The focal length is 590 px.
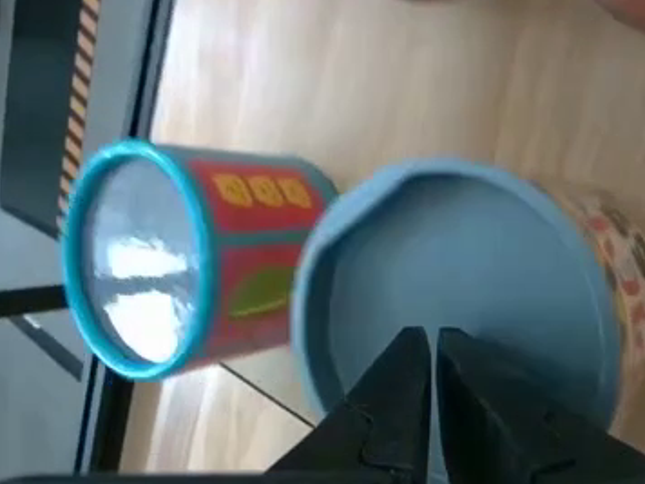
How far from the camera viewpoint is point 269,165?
0.557 feet

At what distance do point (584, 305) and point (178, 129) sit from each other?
0.582ft

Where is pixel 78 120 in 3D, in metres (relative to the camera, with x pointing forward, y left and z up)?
(1.878, 0.741, 0.372)

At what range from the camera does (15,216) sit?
215.3cm

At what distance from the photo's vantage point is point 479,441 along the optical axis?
0.238 ft

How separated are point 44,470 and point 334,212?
7.877ft

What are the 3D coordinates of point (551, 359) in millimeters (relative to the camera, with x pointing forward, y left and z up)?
(90, -36, -19)

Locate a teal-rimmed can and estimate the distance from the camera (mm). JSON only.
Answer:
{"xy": [147, 281], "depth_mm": 154}

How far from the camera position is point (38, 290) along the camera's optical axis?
227 millimetres

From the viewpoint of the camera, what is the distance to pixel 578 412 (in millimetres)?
86

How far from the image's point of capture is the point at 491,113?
150 millimetres

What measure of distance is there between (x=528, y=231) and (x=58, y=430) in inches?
89.35

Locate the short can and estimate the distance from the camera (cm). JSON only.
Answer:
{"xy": [520, 281], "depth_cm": 9.4}

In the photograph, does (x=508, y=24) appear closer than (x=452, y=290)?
No

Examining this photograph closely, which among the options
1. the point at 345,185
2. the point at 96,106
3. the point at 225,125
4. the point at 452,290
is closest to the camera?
the point at 452,290

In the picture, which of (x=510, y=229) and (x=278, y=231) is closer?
(x=510, y=229)

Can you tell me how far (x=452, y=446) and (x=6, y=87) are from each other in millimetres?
2396

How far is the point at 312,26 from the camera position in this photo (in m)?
0.186

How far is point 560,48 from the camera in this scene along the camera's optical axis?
0.138 m
